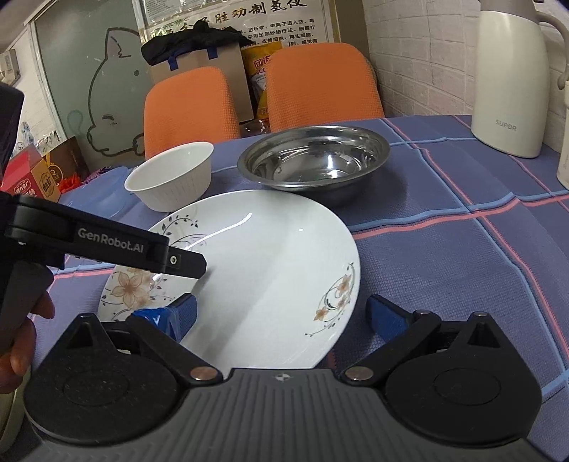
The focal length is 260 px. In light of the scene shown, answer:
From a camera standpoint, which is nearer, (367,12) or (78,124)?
(367,12)

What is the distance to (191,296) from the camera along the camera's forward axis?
136mm

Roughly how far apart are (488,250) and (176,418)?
21.7 cm

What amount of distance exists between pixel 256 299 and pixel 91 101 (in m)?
1.72

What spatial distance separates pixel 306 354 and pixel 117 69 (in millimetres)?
1640

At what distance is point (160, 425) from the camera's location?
37 millimetres

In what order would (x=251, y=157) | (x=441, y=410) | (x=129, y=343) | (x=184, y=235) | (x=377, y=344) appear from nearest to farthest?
(x=441, y=410)
(x=129, y=343)
(x=377, y=344)
(x=184, y=235)
(x=251, y=157)

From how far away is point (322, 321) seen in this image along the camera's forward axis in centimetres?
13.7

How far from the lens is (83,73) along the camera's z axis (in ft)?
3.32

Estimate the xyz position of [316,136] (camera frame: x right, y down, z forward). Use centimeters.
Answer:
(3.5, -10.7, 28.0)

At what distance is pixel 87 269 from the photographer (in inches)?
9.15

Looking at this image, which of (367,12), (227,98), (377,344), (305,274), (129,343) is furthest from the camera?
(367,12)

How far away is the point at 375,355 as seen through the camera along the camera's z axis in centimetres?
6.4

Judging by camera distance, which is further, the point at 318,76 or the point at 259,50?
the point at 259,50

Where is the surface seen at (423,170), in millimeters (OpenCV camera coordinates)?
(154, -69, 261)

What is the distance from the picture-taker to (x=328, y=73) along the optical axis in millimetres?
737

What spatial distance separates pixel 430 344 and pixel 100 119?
179.7 cm

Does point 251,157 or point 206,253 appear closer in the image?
point 206,253

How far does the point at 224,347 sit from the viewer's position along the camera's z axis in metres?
0.15

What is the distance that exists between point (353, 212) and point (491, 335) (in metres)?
0.17

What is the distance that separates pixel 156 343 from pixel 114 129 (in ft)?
5.57

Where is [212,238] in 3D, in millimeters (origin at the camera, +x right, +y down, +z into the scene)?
(-62, 5, 221)

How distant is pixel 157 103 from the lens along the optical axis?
77.0 centimetres
